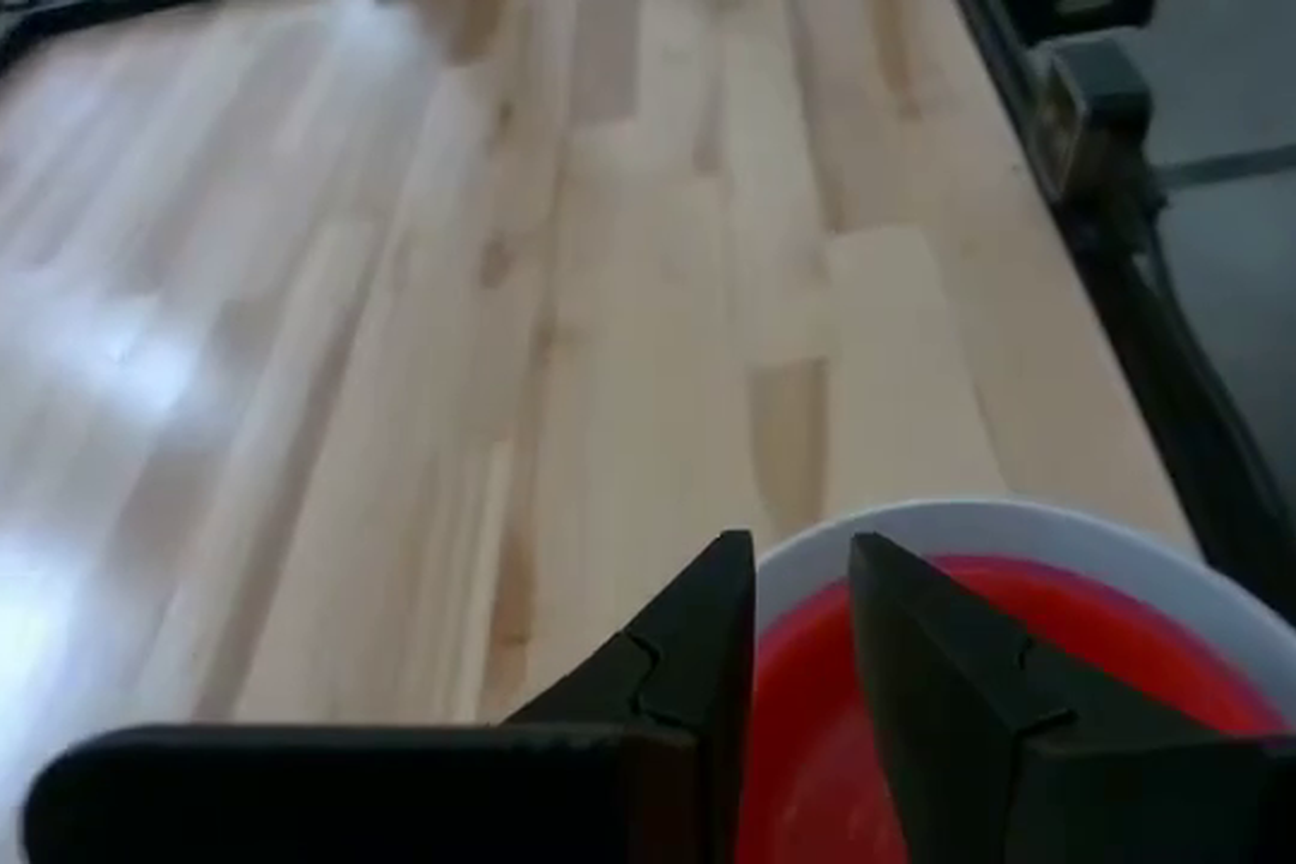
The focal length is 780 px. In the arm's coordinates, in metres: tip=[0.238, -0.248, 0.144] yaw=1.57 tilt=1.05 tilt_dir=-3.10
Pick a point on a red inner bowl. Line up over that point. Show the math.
Red inner bowl: at (819, 817)
Where the gripper would land: (800, 760)
Offset right in the image ≈ 0.004 m
Offset up in the image ≈ -0.011 m
Image right, in the arm's axes = (cos(yaw), sin(yaw)) = (cos(1.57), sin(1.57)) = (0.001, 1.000)
Image up, in the arm's axes = (-sin(yaw), cos(yaw)) = (-1.000, 0.001)
Move = offset right × image right + offset up × image up = 0.004 × (0.001, 1.000) + (-0.011) × (-1.000, 0.001) = (0.011, 0.004) m
Target = tip + move = (0.238, -0.248) + (0.011, 0.004) = (0.249, -0.244) m
Distance to move = √(0.011² + 0.004²) = 0.012 m
Lined up before the move (within 0.02 m)? 0.012 < 0.02, so yes
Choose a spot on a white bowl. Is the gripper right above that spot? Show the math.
White bowl: at (956, 526)
Where the gripper would land: (800, 760)
Offset right in the image ≈ 0.043 m
Offset up in the image ≈ 0.054 m
Image right, in the arm's axes = (cos(yaw), sin(yaw)) = (cos(1.57), sin(1.57)) = (0.001, 1.000)
Image up, in the arm's axes = (-sin(yaw), cos(yaw)) = (-1.000, 0.001)
Move = offset right × image right + offset up × image up = 0.043 × (0.001, 1.000) + 0.054 × (-1.000, 0.001) = (-0.054, 0.043) m
Target = tip + move = (0.238, -0.248) + (-0.054, 0.043) = (0.184, -0.205) m
Distance to move = √((-0.054)² + 0.043²) = 0.069 m
Lined up (within 0.02 m)? 0.069 ≥ 0.02, so no
